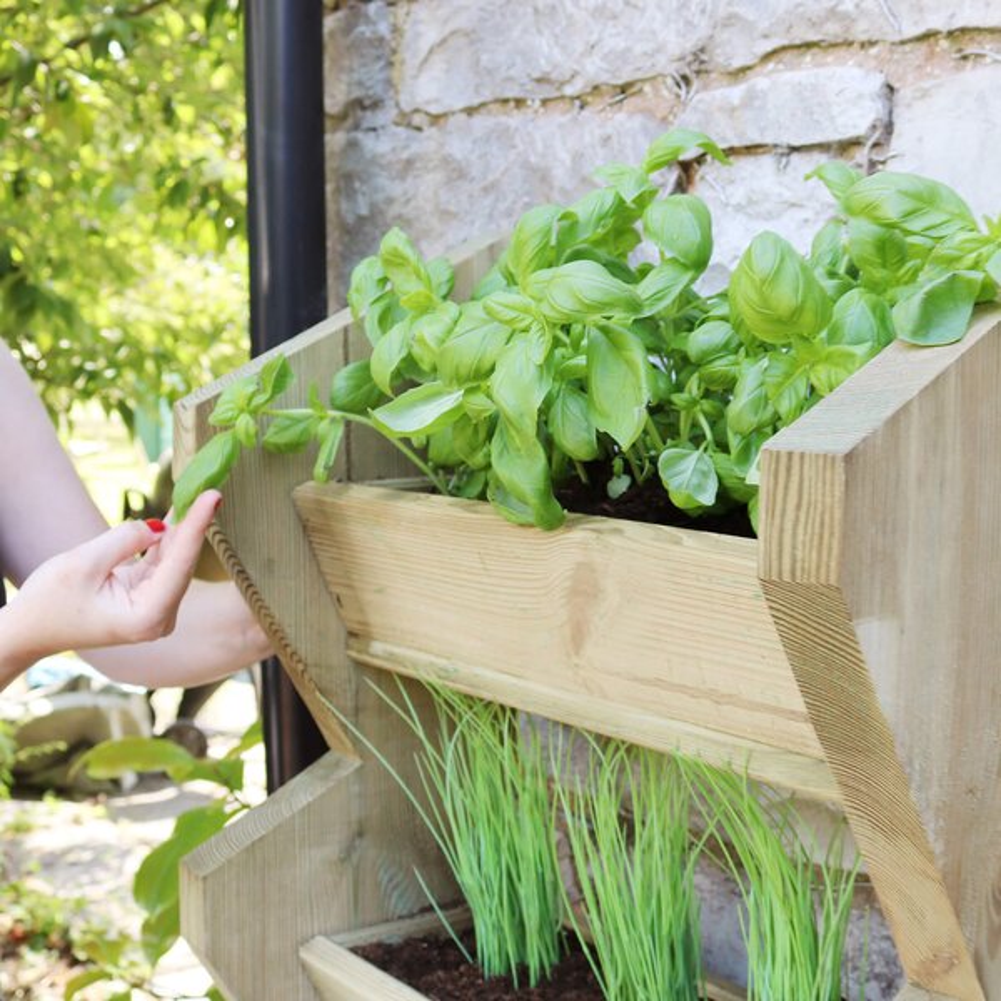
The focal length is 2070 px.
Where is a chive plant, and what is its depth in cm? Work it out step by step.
Position in the image: (487, 826)
Opposite edges: (441, 686), (541, 976)
Size in the image = √((541 - 441)² + (976 - 686)²) = 307 px
Physical size ≈ 22.6 cm
Distance from the camera = focal length × physical size / size in the image = 2070 × 22.6 / 307 = 152.4 cm
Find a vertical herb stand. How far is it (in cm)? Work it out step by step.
Position in the image: (636, 656)
Opposite edges: (189, 856), (996, 609)
Size in the image = √((996 - 189)² + (856 - 609)²) = 844 px
Physical size ≈ 49.4 cm
Distance from the camera = focal length × physical size / size in the image = 2070 × 49.4 / 844 = 121.2 cm
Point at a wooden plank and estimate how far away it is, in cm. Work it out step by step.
Position in the image: (566, 614)
Opposite edges: (306, 524), (796, 689)
Size in the image = √((796 - 306)² + (689 - 524)²) = 517 px
Physical size ≈ 32.0 cm
Distance from the camera = focal length × physical size / size in the image = 2070 × 32.0 / 517 = 128.1 cm
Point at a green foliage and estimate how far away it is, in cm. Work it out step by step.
Position in the image: (634, 337)
Opposite edges: (194, 464), (995, 251)
Size in the image = √((995 - 194)² + (464 - 251)²) = 829 px
Physical size ≈ 49.9 cm
Distance from the camera = focal length × physical size / size in the image = 2070 × 49.9 / 829 = 124.6 cm
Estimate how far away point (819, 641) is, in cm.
107.4
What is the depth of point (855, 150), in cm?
144.5
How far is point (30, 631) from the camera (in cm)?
146.4
